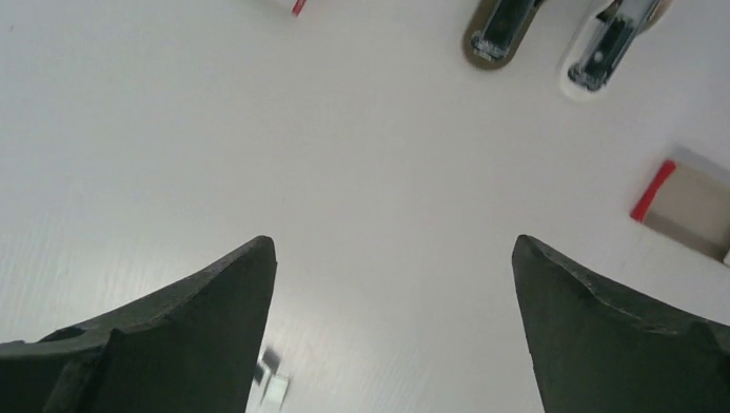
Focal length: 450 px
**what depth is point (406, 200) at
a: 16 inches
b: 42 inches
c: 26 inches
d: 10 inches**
d

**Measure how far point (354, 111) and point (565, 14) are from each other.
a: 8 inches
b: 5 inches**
b

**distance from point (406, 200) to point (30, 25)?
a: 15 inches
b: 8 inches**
b

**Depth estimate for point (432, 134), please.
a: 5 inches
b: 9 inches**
b

